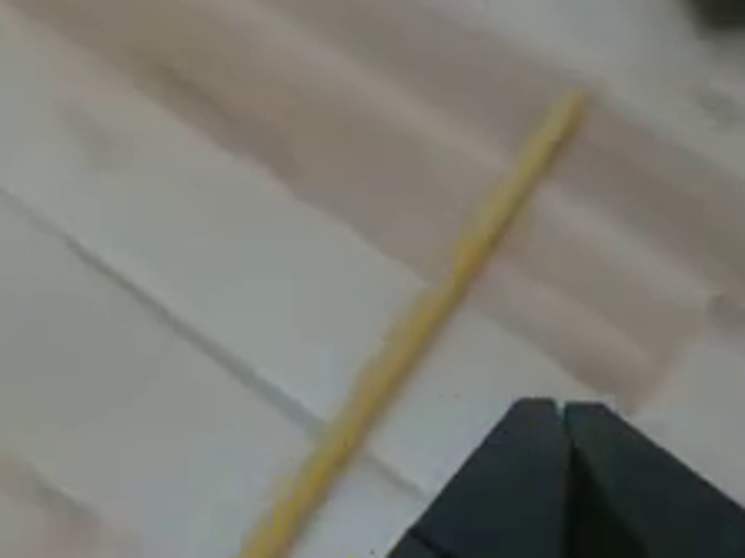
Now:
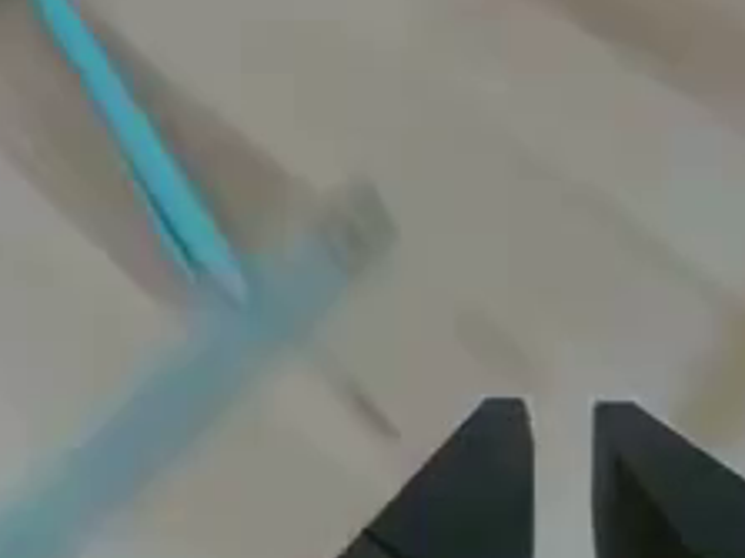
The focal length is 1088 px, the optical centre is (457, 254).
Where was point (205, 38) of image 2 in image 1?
out of view
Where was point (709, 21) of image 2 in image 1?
[321, 109]
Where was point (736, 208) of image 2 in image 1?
[331, 321]
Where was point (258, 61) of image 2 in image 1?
out of view
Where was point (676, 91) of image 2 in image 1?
[277, 187]
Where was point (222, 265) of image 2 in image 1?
out of view
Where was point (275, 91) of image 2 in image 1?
out of view
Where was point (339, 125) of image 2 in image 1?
out of view
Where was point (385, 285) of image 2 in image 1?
out of view
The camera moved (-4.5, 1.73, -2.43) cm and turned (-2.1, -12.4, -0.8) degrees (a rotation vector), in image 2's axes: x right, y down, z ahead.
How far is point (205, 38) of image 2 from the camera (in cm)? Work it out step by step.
Match in image 1: out of view, so can't triangulate
Estimated depth ≈ 30.7 cm
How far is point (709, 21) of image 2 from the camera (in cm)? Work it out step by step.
Match in image 1: (321, 109)
Lens distortion: small
Without the rotation = (321, 109) rotated by (2.1, 12.4, 0.8) degrees = (560, 68)
Shift in x = 560 − 709 = -149 px
Pixels from centre = 560 − 457 = 103 px
Depth = (focal length × move right − pixels from centre × move ahead) ÷ shift = (1088 × (-4.5) − 103 × (-2.43)) ÷ (-149) = (-4896 − (-250.29)) ÷ (-149) = -4645.71 ÷ (-149) = 31.2 cm
